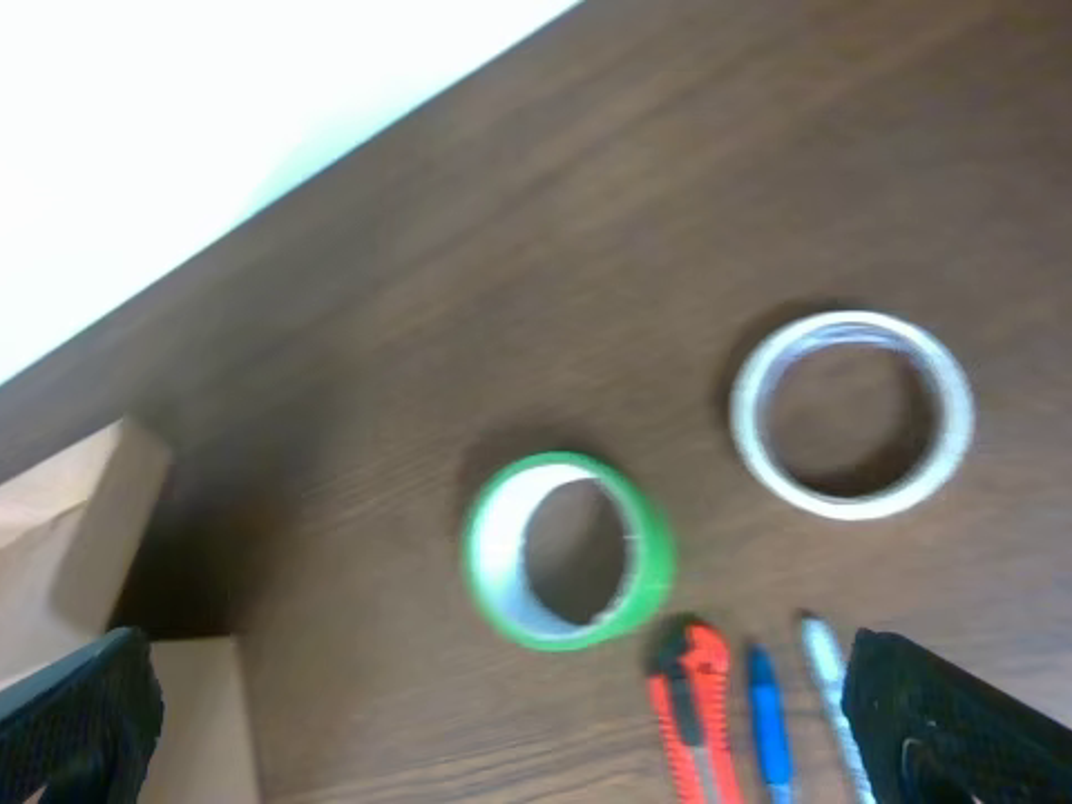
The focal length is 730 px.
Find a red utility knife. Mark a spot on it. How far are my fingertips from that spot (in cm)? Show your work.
Where the fingertips would meet: pixel (507, 665), depth ≈ 9.5 cm
Red utility knife: pixel (686, 684), depth ≈ 33.4 cm
Ahead = object depth - fingertip depth = 33.4 - 9.5 = 23.9 cm
Right of the fingertips ≈ 8.2 cm
Down from the fingertips ≈ 9.7 cm
Total distance = sqrt(ahead^2 + right^2 + down^2) = sqrt(23.9^2 + 8.2^2 + 9.7^2) = 27.1 cm
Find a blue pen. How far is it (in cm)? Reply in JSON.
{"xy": [767, 711], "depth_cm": 31.5}
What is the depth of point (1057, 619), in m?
0.287
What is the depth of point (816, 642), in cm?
31.5
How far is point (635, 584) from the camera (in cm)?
31.3
